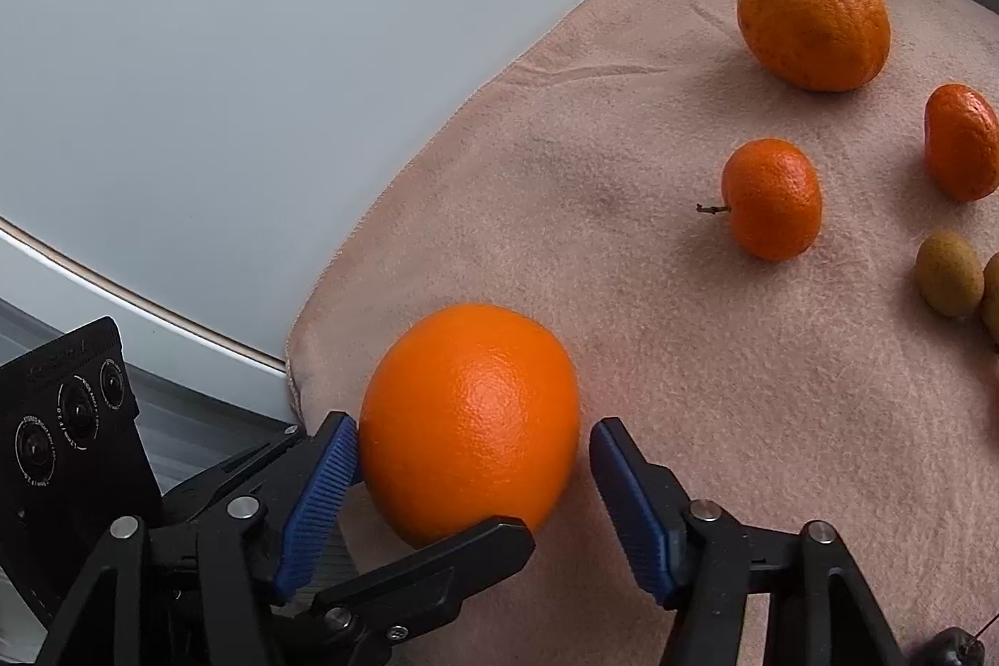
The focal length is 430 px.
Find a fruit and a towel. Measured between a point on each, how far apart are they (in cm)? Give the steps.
Fruit: pixel (467, 433), depth ≈ 9.9 cm
Towel: pixel (804, 389), depth ≈ 9.5 cm
Difference across the image ≈ 9.6 cm
Depth difference = 9.9 - 9.5 = 0.4 cm
Straight-line distance = √(difference across the image² + depth difference²) = √(9.6² + 0.4²) = 9.6 cm
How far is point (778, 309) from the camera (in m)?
0.11
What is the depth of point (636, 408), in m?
0.12
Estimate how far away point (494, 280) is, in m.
0.18
